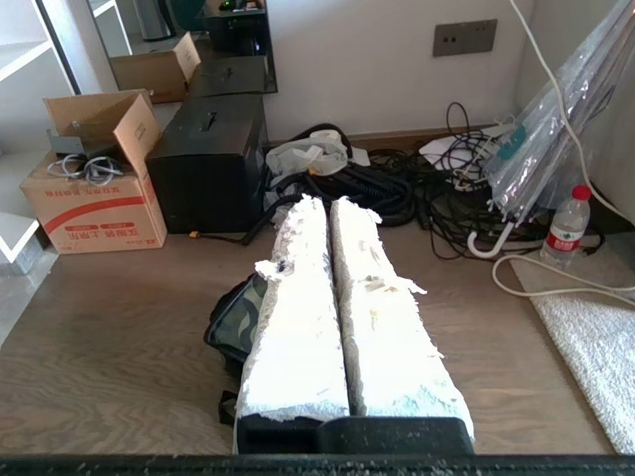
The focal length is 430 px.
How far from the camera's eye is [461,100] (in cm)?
140.3

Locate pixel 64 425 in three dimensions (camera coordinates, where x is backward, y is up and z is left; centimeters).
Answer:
(-78.2, -36.0, 48.5)

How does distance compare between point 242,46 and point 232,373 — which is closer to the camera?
point 232,373

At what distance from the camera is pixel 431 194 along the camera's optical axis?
1.268m

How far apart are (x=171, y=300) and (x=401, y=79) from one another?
0.953 metres

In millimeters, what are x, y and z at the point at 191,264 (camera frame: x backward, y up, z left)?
(-1111, -71, 335)

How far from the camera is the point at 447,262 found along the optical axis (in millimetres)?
1070

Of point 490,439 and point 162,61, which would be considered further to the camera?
point 162,61

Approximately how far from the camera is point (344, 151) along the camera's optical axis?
135.4 cm

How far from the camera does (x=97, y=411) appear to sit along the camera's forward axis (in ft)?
2.635

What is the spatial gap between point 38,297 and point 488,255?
1.135 meters

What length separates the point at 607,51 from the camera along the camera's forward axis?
0.823 metres

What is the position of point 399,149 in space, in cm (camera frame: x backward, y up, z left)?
(-147.9, 30.3, -27.8)

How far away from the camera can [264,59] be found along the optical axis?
4.152 ft

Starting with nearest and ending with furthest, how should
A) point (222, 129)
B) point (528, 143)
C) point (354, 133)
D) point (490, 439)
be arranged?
1. point (490, 439)
2. point (528, 143)
3. point (222, 129)
4. point (354, 133)

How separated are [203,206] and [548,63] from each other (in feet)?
3.327

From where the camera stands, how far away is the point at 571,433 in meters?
0.741

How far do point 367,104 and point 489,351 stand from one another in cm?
86.6

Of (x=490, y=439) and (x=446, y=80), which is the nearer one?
(x=490, y=439)

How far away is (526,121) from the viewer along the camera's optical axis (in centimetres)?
94.0

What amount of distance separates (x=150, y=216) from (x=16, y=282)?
0.417 metres

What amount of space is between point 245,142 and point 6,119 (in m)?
0.900

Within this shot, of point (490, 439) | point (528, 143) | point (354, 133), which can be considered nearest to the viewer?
point (490, 439)
